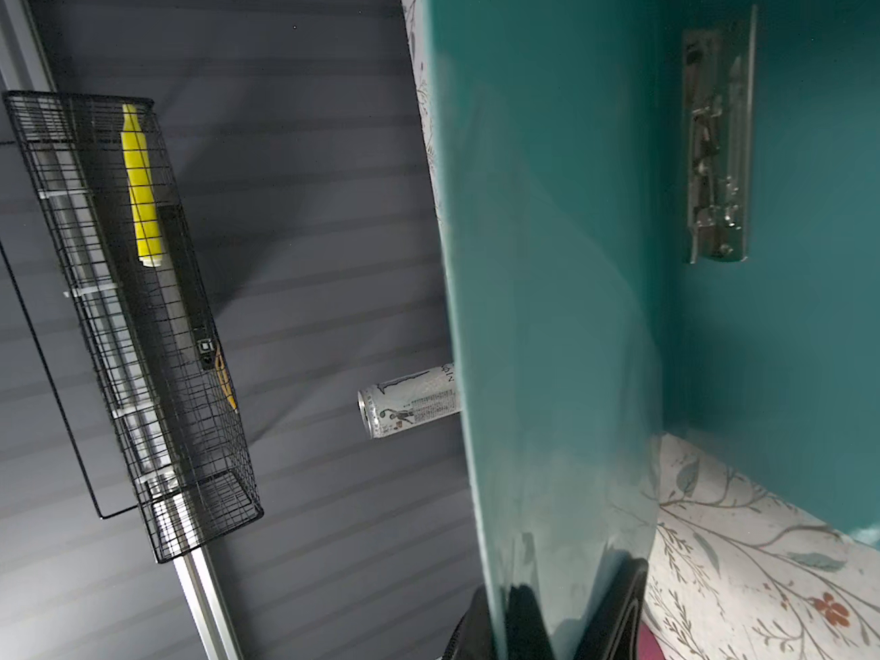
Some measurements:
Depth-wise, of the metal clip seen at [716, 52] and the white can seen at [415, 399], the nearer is the metal clip.
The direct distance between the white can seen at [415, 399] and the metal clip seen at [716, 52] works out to 40.9 centimeters.
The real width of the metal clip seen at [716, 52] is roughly 3.2 centimeters.
